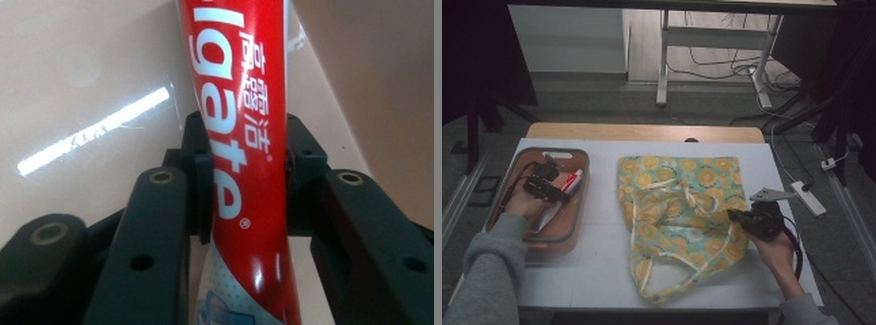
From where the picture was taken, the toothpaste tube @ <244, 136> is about 8 cm away.
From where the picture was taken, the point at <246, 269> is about 8 cm away.
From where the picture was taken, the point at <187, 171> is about 9 cm away.
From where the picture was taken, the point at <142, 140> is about 14 cm away.
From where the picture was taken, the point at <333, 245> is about 8 cm away.
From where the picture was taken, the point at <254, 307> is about 8 cm away.
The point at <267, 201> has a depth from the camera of 8 cm.
